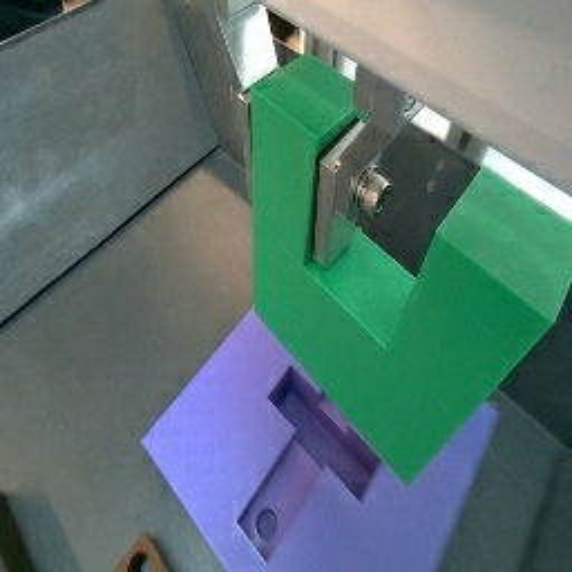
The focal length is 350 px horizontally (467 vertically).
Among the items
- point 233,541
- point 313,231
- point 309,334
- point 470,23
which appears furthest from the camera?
point 233,541

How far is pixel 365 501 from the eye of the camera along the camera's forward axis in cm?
28.3

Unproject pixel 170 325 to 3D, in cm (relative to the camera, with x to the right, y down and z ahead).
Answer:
(-13.1, 3.6, 42.0)

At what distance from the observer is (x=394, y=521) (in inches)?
10.89

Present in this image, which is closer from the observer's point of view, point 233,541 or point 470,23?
point 470,23

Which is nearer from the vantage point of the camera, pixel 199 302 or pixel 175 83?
pixel 199 302

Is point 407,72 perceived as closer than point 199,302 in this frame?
Yes

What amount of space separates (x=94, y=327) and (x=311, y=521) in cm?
30.4

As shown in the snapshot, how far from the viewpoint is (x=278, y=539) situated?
289mm

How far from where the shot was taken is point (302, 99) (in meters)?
0.12

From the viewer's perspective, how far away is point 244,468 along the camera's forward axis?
29.6cm

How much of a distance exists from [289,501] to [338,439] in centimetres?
6.7

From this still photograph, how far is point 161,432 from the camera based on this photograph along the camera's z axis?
0.31 m

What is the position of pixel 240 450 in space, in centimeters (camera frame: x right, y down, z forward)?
(-3.4, 10.8, 30.3)

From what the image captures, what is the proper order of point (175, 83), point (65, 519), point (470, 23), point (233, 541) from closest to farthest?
point (470, 23) → point (233, 541) → point (65, 519) → point (175, 83)

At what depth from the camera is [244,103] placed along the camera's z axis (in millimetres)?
131

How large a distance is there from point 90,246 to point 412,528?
44.6 cm

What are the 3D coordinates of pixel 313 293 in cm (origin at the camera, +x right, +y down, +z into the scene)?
(1.4, 0.3, 14.7)

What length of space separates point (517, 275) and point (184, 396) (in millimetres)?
290

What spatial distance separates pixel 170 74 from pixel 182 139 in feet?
0.24

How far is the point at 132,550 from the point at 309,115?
0.30 metres

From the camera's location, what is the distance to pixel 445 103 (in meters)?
0.07

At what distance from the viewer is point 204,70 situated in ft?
1.74
